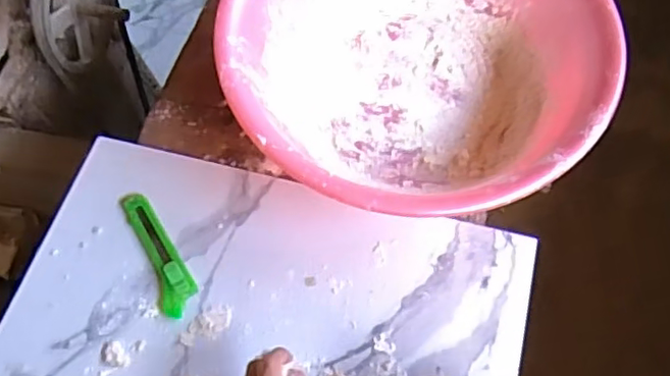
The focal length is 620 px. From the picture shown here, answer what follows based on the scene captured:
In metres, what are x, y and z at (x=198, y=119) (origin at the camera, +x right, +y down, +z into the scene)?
(-0.157, -0.080, 0.738)

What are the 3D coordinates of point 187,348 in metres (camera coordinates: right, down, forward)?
(-0.140, 0.154, 0.611)

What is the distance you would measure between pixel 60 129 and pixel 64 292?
514 mm

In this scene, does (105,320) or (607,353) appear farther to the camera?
(607,353)

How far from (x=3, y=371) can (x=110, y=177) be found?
0.690 feet

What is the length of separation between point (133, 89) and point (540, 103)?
0.817m

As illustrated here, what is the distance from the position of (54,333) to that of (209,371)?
0.505ft

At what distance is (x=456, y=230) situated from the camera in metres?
0.652

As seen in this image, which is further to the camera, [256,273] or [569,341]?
[569,341]

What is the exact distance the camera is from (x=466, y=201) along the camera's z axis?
555 mm

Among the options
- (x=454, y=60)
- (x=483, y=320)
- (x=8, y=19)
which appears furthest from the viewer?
(x=8, y=19)

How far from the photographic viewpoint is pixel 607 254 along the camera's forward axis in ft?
6.203

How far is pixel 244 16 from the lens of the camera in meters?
0.665

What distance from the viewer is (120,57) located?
1.202 m

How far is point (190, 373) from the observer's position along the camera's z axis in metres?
0.600

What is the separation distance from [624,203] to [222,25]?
61.35 inches

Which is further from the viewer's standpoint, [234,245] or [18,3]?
[18,3]

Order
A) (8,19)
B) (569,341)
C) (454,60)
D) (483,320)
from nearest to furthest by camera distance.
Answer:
(483,320) < (454,60) < (8,19) < (569,341)

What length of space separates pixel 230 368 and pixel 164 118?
30.5 centimetres

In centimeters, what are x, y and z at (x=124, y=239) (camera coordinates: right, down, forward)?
(-21.4, 5.3, 65.9)

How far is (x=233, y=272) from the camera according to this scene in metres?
0.640

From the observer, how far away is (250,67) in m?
0.651

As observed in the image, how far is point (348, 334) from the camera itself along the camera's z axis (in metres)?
0.607
